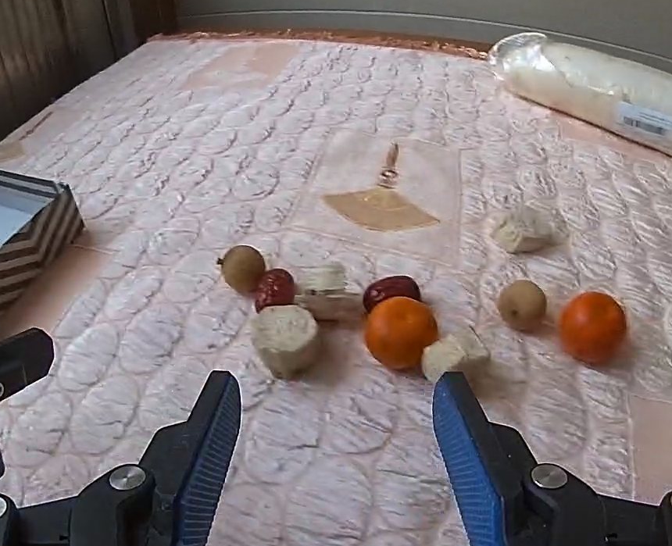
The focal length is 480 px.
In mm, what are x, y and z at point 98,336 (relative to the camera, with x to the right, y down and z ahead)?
(-126, 34, 231)

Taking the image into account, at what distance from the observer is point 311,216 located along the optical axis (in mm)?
299

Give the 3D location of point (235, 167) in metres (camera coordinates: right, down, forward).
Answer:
(-0.074, -0.077, 0.342)

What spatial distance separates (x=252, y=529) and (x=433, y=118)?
34.5cm

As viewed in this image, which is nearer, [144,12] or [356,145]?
[356,145]

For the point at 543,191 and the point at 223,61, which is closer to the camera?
the point at 543,191

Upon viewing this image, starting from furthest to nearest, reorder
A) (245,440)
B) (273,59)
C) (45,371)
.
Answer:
(273,59) > (245,440) > (45,371)

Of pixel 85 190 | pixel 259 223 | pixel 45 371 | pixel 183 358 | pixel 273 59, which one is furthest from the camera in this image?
pixel 273 59

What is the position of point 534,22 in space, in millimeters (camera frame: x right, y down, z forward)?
(314, -391, 635)

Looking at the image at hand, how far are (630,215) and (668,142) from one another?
4.49 inches

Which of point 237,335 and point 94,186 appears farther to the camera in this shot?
point 94,186

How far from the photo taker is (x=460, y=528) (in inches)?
6.33

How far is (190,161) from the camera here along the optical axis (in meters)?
0.352

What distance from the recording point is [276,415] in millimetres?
200

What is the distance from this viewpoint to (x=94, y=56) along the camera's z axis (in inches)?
26.34

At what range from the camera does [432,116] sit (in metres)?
0.395

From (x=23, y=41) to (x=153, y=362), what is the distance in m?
0.598

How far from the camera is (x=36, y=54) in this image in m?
0.554

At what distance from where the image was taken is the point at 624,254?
0.869ft

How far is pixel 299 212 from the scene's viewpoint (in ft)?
0.994

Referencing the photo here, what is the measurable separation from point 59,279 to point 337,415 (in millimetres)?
191

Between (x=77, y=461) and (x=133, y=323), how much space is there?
8.2 centimetres

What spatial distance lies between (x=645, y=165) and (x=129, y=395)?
40.7 cm
